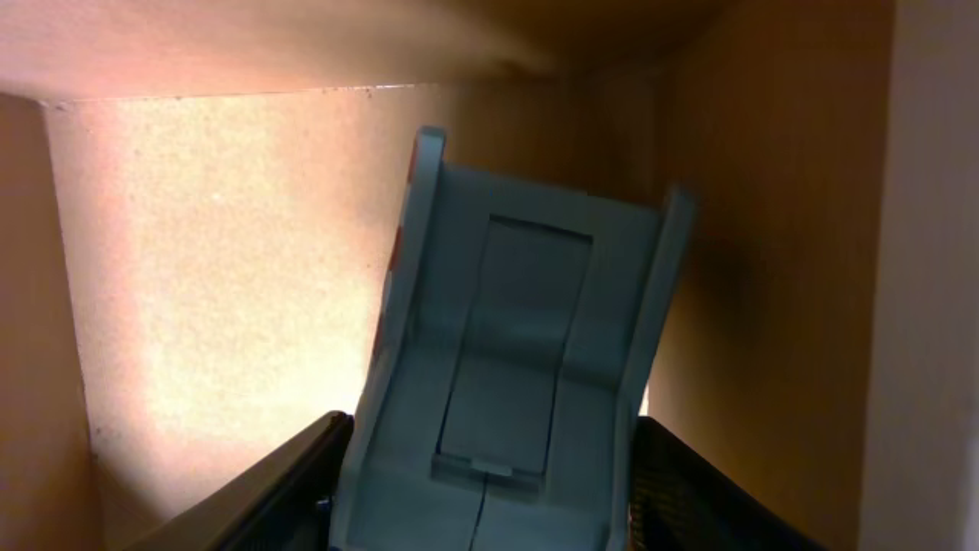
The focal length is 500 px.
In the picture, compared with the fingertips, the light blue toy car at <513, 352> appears higher.
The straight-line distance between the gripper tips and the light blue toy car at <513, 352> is 0.024 m.
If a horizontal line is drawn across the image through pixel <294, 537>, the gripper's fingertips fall above it.
